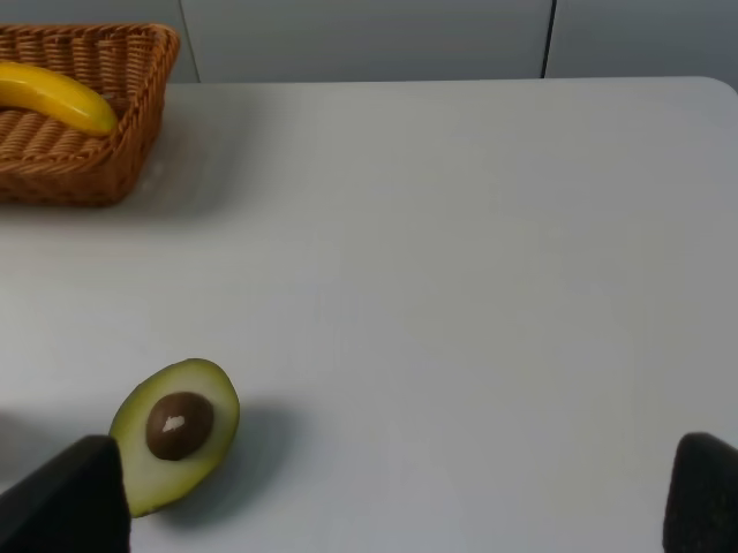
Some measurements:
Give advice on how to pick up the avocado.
Grip it gently by its opposite outer edges, without squeezing too hard.
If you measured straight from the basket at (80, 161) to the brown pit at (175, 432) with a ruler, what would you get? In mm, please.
230
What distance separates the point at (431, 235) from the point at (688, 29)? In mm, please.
427
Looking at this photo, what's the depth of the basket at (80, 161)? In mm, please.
499
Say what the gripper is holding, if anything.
The gripper doesn't appear to be holding anything.
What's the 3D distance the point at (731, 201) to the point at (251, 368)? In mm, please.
382
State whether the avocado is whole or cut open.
cut open
